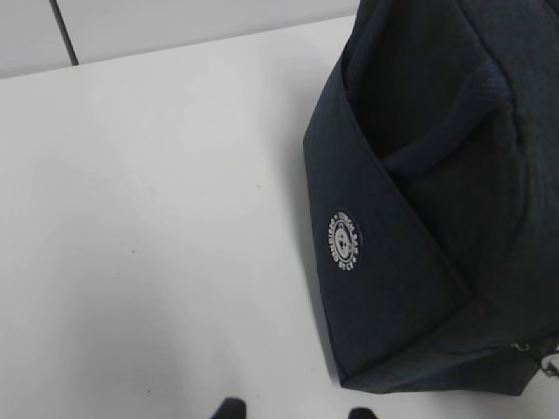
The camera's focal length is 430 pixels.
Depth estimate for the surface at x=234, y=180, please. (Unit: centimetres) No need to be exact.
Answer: around 35 centimeters
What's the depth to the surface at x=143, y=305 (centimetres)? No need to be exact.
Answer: around 30 centimeters
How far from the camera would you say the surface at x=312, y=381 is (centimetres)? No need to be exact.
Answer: around 29 centimeters
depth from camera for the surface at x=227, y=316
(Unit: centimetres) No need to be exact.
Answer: around 30 centimeters
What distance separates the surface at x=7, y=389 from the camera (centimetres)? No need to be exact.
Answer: around 28 centimeters
